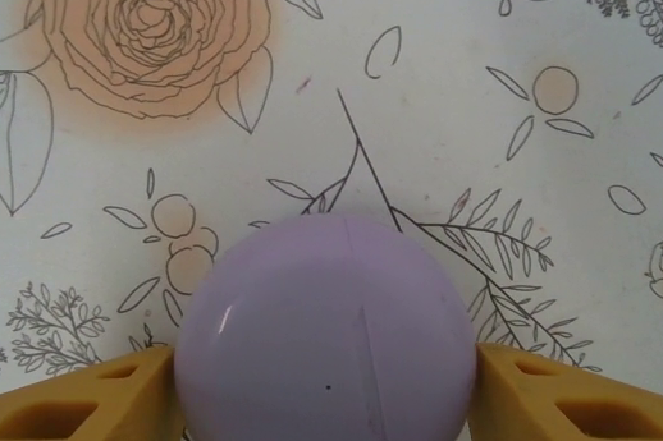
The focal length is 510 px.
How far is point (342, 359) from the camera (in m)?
0.076
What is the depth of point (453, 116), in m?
0.096
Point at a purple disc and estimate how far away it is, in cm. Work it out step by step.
Pixel: (325, 348)
Edge pixels: (175, 354), (474, 354)
Size in pixels = 474 − 175 = 299 px
True size ≈ 4.8 cm
Distance = focal length × true size / size in pixels = 510 × 4.8 / 299 = 8.2 cm
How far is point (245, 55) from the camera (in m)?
0.093
